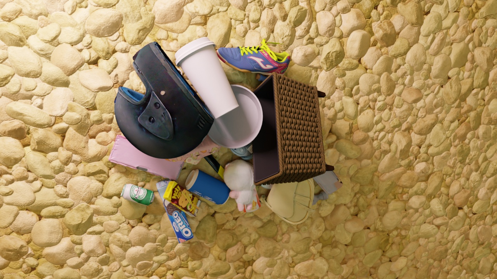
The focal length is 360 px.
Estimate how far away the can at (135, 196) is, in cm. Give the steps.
Edge pixels: (122, 190), (153, 199)
Real span across the line of sight ≈ 10.9 cm
Span in the image = √((153 - 122)² + (199 - 190)²) = 32 px
Distance from the camera = focal length · real span / span in the image = 360 · 10.9 / 32 = 122.6 cm
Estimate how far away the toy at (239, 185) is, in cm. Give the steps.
Edge pixels: (235, 159), (246, 212)
Real span across the line of sight ≈ 18.4 cm
Span in the image = √((246 - 235)² + (212 - 159)²) = 54 px
Distance from the camera = focal length · real span / span in the image = 360 · 18.4 / 54 = 122.7 cm
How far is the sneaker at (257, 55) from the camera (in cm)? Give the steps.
Edge pixels: (218, 56), (290, 56)
Real span across the line of sight ≈ 23.2 cm
Span in the image = 290 - 218 = 72 px
Distance from the camera = focal length · real span / span in the image = 360 · 23.2 / 72 = 116.0 cm
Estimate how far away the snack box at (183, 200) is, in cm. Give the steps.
Edge pixels: (166, 187), (198, 208)
Real span across the line of sight ≈ 12.8 cm
Span in the image = √((198 - 166)² + (208 - 187)²) = 38 px
Distance from the camera = focal length · real span / span in the image = 360 · 12.8 / 38 = 121.3 cm
